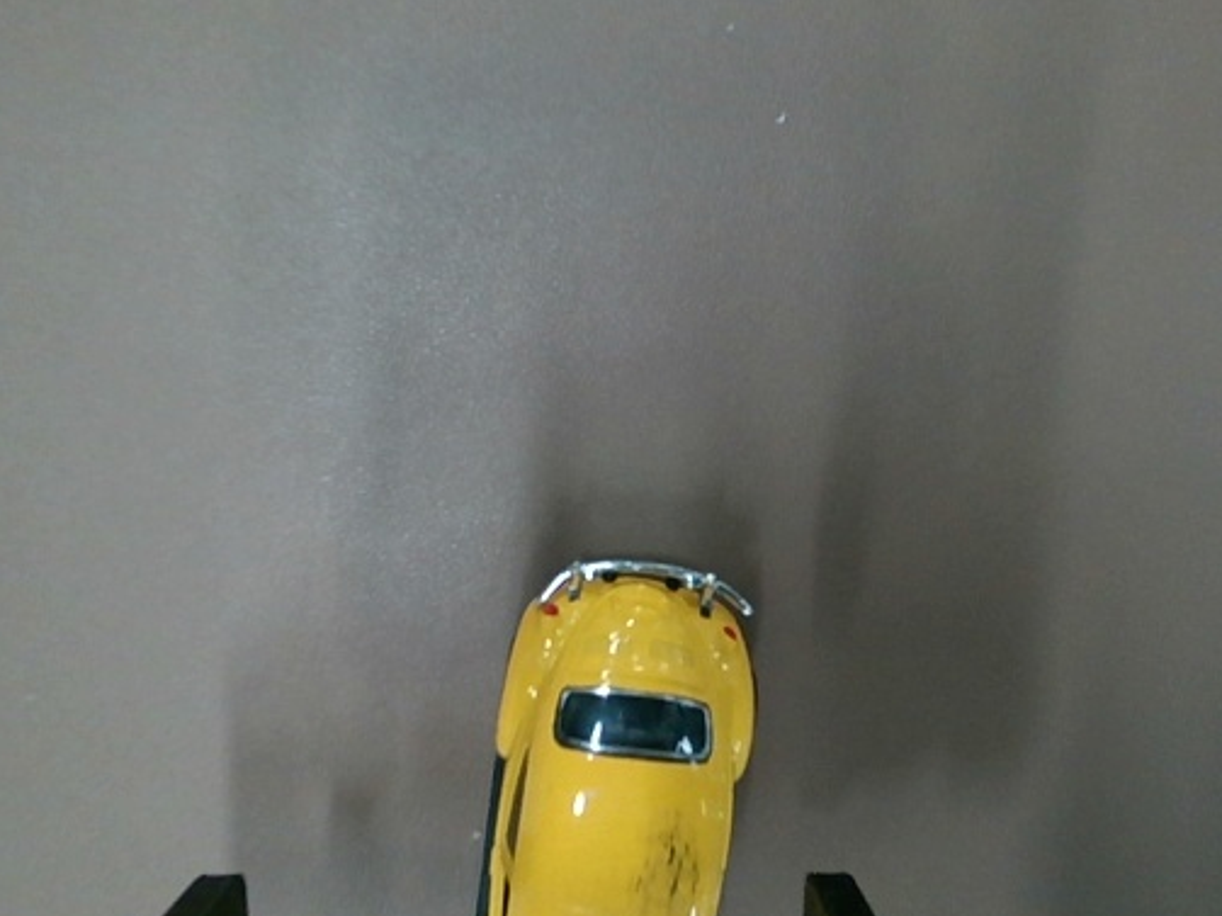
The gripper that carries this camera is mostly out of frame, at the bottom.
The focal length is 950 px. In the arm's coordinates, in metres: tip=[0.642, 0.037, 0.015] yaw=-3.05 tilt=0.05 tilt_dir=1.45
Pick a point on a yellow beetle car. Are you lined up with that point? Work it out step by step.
Yellow beetle car: at (625, 708)
Spot straight below the gripper: (529, 891)
Gap right in the image ≈ 0.017 m
Gap up in the image ≈ 0.036 m
Image right, in the arm's axes = (cos(yaw), sin(yaw)) = (cos(-3.05), sin(-3.05)) = (-0.996, -0.091)
Image up, in the arm's axes = (-sin(yaw), cos(yaw)) = (0.091, -0.996)
Move = gap right × image right + gap up × image up = 0.017 × (-0.996, -0.091) + 0.036 × (0.091, -0.996) = (-0.014, -0.037) m
New position = tip + move = (0.642, 0.037) + (-0.014, -0.037) = (0.628, 0.000) m
Length of the move = √((-0.014)² + (-0.037)²) = 0.040 m
Lined up (within 0.02 m)? 0.040 ≥ 0.02, so no
